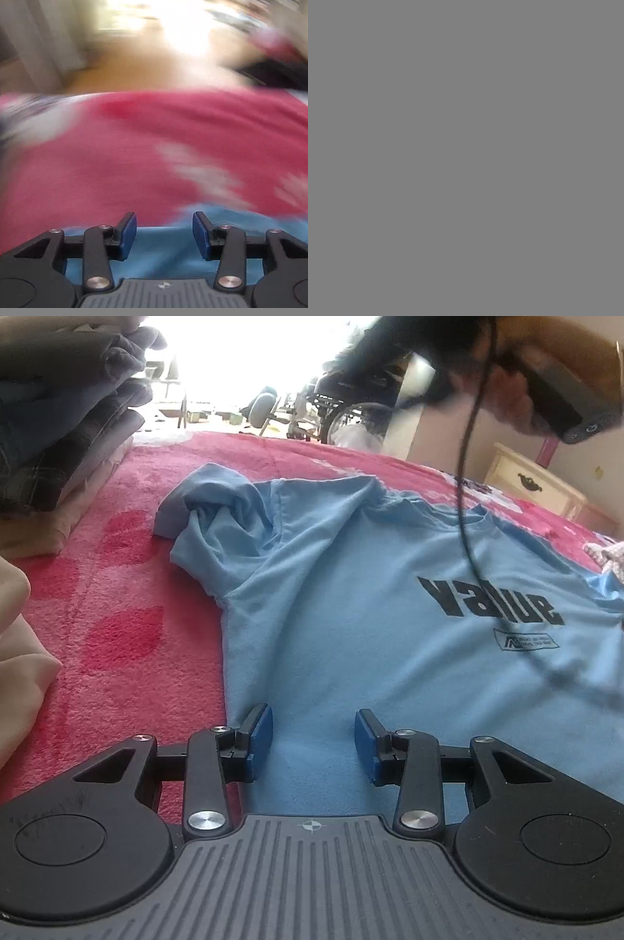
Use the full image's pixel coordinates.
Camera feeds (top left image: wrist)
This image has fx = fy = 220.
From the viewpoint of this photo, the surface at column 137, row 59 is 52 inches away.
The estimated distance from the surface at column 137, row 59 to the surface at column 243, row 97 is 45 inches.
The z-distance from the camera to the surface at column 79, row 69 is 52 inches.
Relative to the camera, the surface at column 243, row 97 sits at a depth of 12 inches.
